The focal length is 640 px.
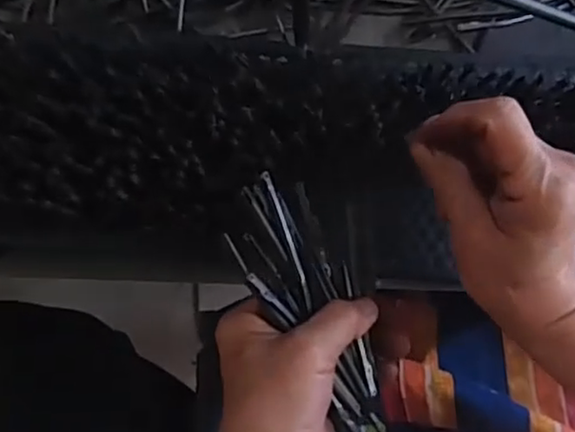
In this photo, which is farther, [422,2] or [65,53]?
[422,2]

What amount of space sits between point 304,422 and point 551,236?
0.142 meters

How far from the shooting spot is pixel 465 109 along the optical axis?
0.299 meters

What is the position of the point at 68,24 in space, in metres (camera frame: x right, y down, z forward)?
(-0.172, -0.150, 0.505)

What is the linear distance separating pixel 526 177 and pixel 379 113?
11.6 centimetres

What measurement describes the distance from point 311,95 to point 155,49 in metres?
0.099

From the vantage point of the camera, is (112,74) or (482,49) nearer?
(112,74)

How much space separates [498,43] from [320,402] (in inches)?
12.38

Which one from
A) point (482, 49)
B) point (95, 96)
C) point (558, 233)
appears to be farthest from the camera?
point (482, 49)

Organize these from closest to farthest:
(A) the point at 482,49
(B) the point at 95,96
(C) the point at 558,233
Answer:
(C) the point at 558,233, (B) the point at 95,96, (A) the point at 482,49

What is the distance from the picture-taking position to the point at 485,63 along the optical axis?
0.487 metres

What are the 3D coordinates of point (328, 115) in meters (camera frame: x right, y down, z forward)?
(0.025, -0.060, 0.379)

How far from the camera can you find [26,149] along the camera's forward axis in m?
0.383

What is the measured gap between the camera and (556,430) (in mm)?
417

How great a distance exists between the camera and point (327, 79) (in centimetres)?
38.8

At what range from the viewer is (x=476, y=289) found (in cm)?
31.3

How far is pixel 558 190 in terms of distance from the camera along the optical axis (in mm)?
280

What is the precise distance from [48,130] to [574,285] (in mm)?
303

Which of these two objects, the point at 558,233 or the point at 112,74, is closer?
the point at 558,233

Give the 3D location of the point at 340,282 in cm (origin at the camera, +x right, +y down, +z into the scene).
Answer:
(2.9, 3.7, 35.9)

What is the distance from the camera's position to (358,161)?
14.73 inches

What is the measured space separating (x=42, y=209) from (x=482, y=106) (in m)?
0.254

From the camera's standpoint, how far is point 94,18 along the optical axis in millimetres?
503
